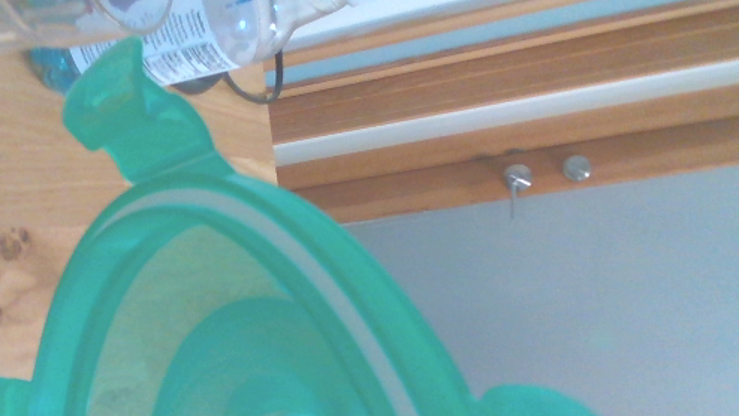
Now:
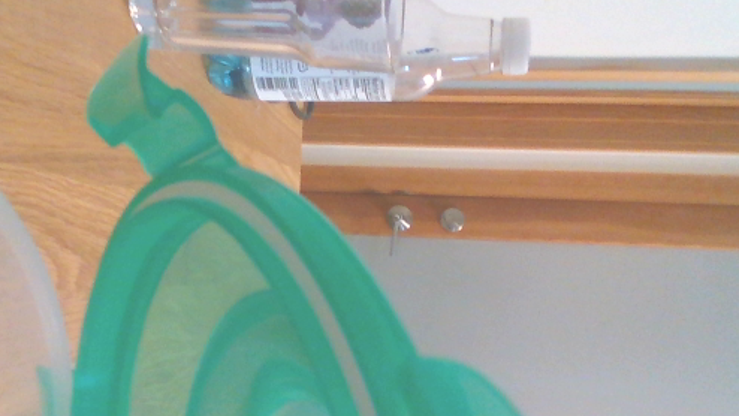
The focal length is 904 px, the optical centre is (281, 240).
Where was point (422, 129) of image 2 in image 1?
[516, 79]
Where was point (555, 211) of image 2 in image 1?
[693, 138]
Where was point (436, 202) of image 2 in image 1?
[554, 153]
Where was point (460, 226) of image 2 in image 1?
[586, 173]
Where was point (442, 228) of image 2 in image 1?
[566, 179]
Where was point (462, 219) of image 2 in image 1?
[588, 165]
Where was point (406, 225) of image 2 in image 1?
[525, 183]
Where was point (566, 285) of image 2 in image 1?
[721, 216]
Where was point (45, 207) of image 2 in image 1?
out of view
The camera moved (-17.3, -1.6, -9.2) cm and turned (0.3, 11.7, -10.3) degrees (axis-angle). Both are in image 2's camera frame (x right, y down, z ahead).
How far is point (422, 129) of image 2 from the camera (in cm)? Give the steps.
Same point in image 1: (516, 79)
Lens distortion: small
With the camera's turn undone = (516, 79) rotated by (-0.3, -11.7, 10.3) degrees = (351, 116)
Disparity in x = 351 - 422 = -71 px
Pixels from centre = 351 - 281 = 70 px
Depth = (focal length · move right - pixels from centre · move ahead) / disparity = (904 · (-17.3) - 70 · (-9.2)) / (-71) = (-15639.2 - (-644)) / (-71) = -14995.2 / (-71) = 211.2 cm
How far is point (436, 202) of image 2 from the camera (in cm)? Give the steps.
Same point in image 1: (554, 153)
Lens distortion: small
With the camera's turn undone = (554, 153) rotated by (-0.3, -11.7, 10.3) degrees = (373, 193)
Disparity in x = 373 - 436 = -63 px
Pixels from centre = 373 - 281 = 92 px
Depth = (focal length · move right - pixels from centre · move ahead) / disparity = (904 · (-17.3) - 92 · (-9.2)) / (-63) = (-15639.2 - (-846.4)) / (-63) = -14792.8 / (-63) = 234.8 cm
